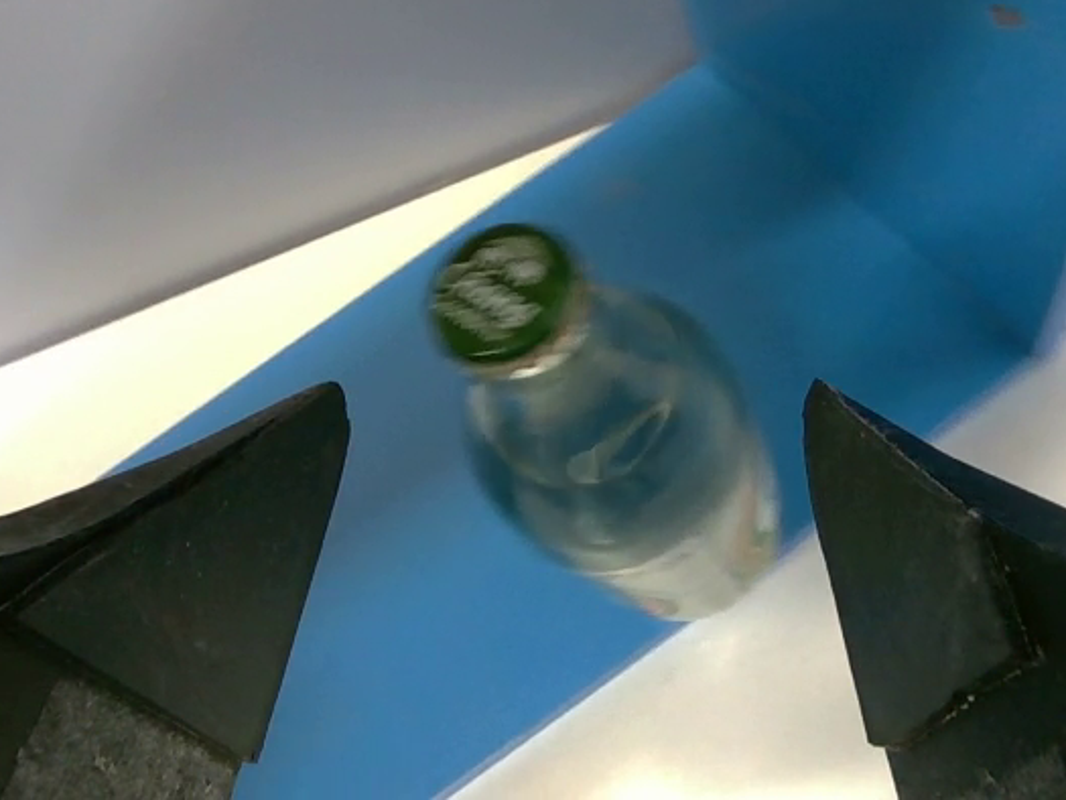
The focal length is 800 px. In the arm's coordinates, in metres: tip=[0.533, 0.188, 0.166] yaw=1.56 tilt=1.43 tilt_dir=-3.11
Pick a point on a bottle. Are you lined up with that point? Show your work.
Bottle: at (616, 445)
Going straight down, the gripper lands at: (570, 407)
Gap right in the picture ≈ 0.004 m
Gap up in the picture ≈ -0.003 m
Picture right, in the arm's axes = (cos(yaw), sin(yaw)) = (cos(1.56), sin(1.56)) = (0.011, 1.000)
Picture up, in the arm's axes = (-sin(yaw), cos(yaw)) = (-1.000, 0.011)
Move = gap right · picture right + gap up · picture up = 0.004 · (0.011, 1.000) + (-0.003) · (-1.000, 0.011) = (0.003, 0.004) m
Goal = tip + move = (0.533, 0.188) + (0.003, 0.004) = (0.536, 0.192) m
Length of the move = √(0.003² + 0.004²) = 0.005 m
Lined up (within 0.02 m)? 0.005 < 0.02, so yes
